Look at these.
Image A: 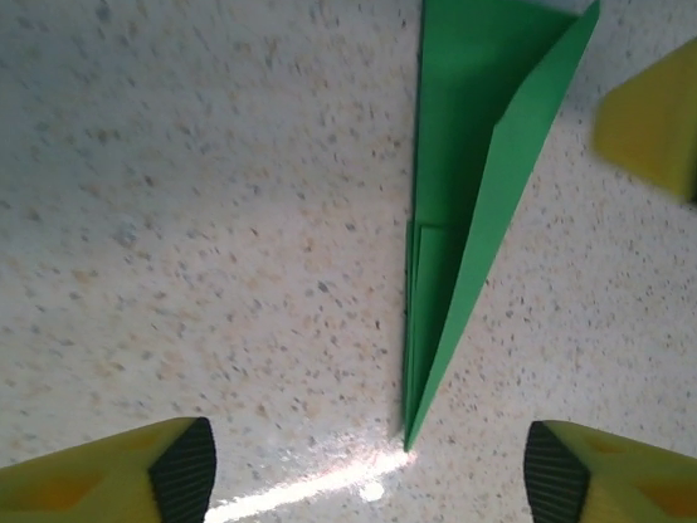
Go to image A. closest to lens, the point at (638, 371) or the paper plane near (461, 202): The paper plane near (461, 202).
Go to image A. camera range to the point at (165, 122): 16.7 cm.
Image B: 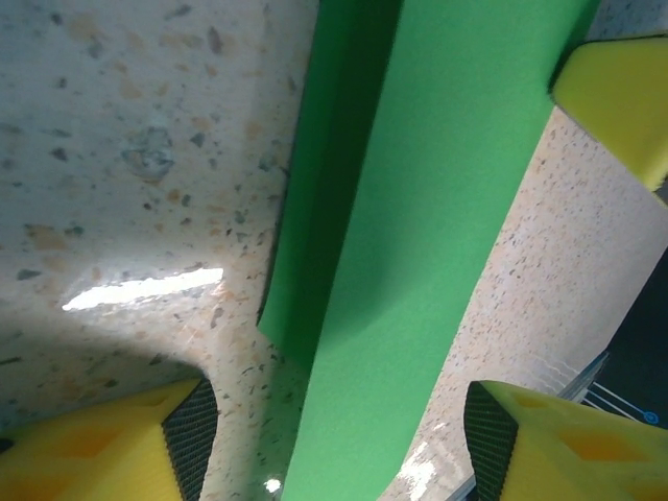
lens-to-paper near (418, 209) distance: 9.6 cm.
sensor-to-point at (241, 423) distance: 10.7 cm.
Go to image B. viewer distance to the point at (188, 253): 7.4 cm.
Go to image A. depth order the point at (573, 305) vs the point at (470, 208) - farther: The point at (573, 305).
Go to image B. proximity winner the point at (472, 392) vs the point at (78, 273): The point at (78, 273).
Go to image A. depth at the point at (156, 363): 16.9 cm.
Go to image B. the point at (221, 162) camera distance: 7.0 cm.
